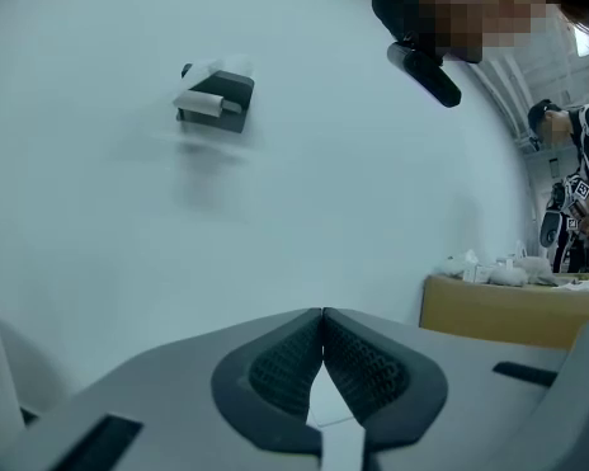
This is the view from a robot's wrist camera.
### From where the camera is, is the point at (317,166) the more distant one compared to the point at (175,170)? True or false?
true

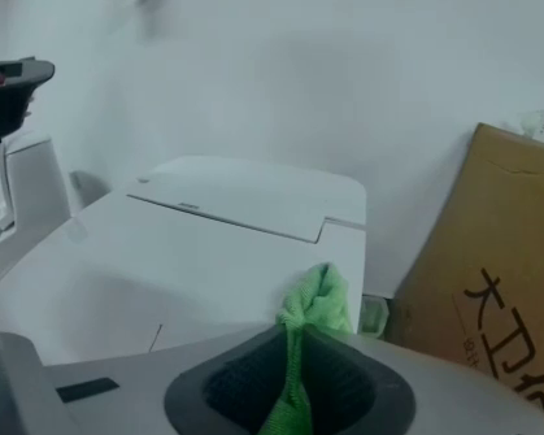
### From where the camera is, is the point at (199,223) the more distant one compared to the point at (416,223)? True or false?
false

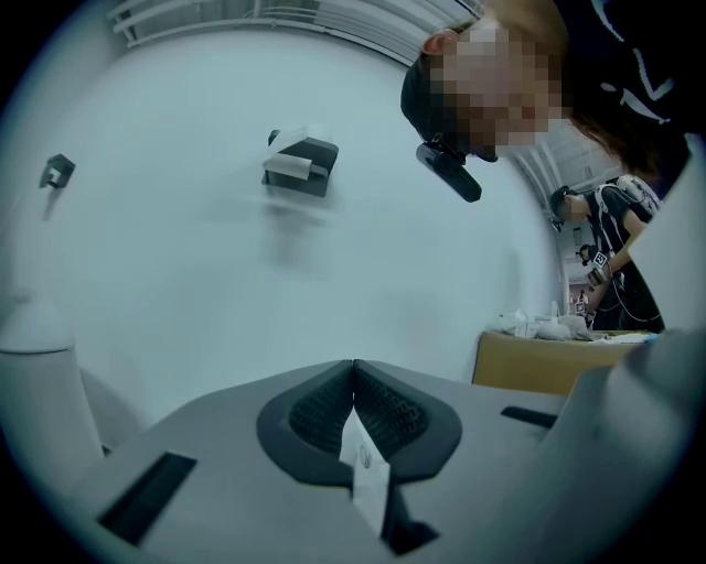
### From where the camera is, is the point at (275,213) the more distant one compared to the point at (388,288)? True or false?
false

